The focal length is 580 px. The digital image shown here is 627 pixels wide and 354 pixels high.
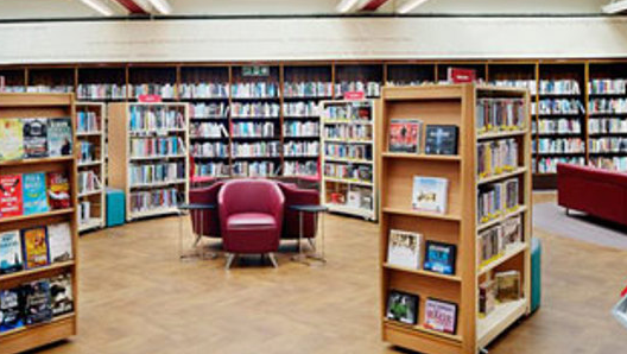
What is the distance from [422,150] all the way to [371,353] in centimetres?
148

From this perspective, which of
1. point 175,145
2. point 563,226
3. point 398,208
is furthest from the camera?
point 175,145

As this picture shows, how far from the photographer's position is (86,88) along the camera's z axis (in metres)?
11.6

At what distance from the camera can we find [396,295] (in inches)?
167

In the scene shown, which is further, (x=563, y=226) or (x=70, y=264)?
(x=563, y=226)

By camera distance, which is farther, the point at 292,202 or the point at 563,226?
the point at 563,226

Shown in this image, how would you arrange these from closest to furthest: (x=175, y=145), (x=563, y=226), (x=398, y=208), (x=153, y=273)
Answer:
1. (x=398, y=208)
2. (x=153, y=273)
3. (x=563, y=226)
4. (x=175, y=145)

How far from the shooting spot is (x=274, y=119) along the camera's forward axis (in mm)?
11744

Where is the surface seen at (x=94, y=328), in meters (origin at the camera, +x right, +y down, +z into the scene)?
(-1.73, 1.20, 4.75)

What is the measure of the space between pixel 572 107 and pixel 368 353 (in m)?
9.47

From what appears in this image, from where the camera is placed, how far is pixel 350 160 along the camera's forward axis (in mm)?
9546

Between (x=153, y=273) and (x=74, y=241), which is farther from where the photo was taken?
(x=153, y=273)

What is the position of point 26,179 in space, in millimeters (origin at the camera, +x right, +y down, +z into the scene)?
(-2021, 17, 4224)

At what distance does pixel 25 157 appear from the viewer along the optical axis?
4159 millimetres

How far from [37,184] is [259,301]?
211 centimetres

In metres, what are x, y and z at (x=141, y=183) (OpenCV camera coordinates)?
(-2.79, 0.10, 9.63)

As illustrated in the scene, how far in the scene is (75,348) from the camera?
436 centimetres

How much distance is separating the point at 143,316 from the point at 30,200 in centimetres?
138

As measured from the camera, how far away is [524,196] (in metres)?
4.79

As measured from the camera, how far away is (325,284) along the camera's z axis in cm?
581

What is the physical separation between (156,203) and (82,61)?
3.63 m

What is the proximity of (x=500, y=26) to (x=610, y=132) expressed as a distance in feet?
10.4

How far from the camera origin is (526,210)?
15.7ft
